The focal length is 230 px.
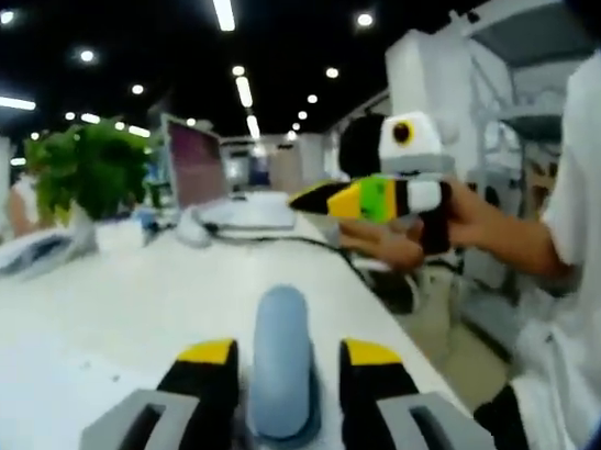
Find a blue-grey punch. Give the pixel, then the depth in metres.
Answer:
[281, 360], 0.074 metres

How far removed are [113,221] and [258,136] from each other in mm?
6401

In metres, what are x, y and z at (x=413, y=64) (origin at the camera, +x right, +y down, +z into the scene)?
(1.227, -1.756, 1.886)

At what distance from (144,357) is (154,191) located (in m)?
0.475

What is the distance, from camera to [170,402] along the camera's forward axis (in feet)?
0.162

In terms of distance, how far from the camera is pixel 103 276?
0.225m

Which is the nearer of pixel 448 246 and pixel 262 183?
pixel 448 246

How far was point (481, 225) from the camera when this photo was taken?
194mm

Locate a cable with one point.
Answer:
(276,238)

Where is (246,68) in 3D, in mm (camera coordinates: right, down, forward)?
(-887, -2647, 3252)

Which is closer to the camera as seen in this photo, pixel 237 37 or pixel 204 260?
pixel 204 260

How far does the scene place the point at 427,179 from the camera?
17.8 cm

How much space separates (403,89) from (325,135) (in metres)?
4.061

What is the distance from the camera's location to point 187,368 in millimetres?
72

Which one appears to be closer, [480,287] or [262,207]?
[262,207]

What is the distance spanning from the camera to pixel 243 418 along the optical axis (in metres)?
0.080

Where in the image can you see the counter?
[79, 324]

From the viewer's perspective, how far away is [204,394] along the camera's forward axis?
5.8cm

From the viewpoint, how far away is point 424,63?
5.725 ft

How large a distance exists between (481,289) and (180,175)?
2.061 metres
